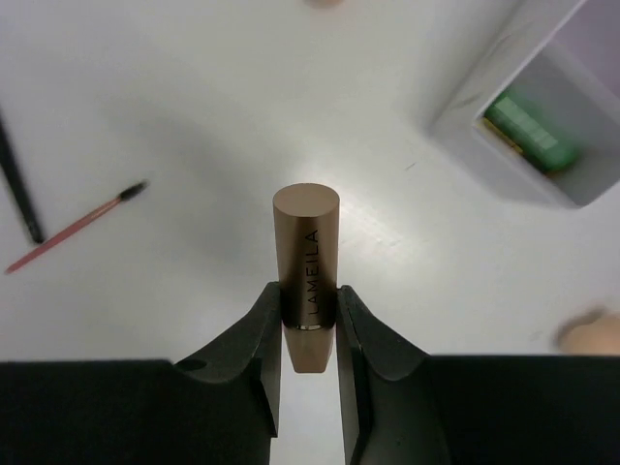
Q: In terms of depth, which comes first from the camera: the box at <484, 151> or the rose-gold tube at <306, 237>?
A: the rose-gold tube
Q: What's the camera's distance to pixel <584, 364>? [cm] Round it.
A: 3 cm
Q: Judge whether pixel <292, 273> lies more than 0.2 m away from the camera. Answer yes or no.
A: no
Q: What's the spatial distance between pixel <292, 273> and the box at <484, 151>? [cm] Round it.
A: 18 cm
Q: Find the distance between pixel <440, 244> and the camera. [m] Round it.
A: 0.30 m
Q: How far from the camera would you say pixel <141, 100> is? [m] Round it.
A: 0.26 m
